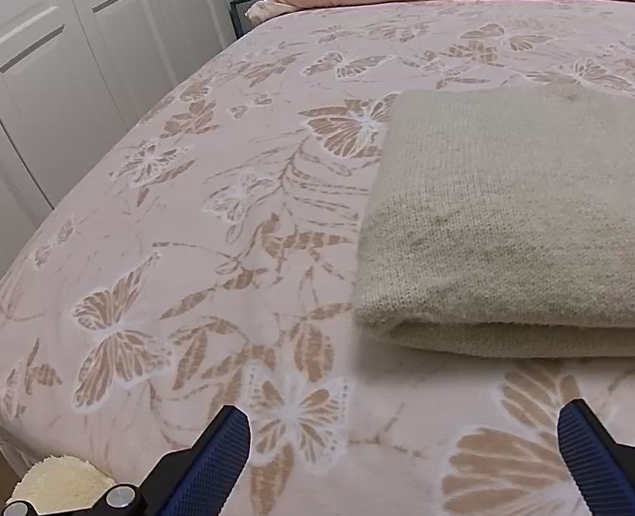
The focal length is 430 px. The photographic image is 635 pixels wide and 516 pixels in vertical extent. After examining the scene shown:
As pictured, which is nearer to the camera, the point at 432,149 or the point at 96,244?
the point at 432,149

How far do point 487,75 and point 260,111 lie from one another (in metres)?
0.282

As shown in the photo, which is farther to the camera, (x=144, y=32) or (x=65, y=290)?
(x=144, y=32)

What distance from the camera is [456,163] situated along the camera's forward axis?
222 millimetres

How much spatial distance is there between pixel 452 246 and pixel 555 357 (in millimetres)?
81

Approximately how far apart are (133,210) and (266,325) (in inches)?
9.41

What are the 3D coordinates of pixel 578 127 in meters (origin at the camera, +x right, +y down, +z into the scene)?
(0.172, -0.093, 0.240)

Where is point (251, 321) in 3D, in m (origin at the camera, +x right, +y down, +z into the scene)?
(-0.042, 0.039, 0.265)

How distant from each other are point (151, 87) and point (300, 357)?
1.460 m

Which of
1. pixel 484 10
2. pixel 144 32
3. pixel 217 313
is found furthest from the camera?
pixel 144 32

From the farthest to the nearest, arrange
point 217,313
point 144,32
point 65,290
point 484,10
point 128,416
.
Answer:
point 144,32
point 484,10
point 65,290
point 217,313
point 128,416

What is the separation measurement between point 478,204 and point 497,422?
106 millimetres

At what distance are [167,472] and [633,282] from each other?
19.4 centimetres

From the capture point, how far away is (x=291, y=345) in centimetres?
24.4

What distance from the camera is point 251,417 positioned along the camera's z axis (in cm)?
21.9

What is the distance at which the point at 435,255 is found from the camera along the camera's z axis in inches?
7.54

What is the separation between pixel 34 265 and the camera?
406 millimetres

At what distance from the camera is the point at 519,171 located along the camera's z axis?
0.206m

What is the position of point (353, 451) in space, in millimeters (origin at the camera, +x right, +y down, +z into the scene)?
(15, 93, 192)

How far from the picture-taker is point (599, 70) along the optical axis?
1.406 ft

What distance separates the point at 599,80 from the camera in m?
0.408

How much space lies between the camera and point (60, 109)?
3.374 feet

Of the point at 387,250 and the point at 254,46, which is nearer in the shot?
the point at 387,250
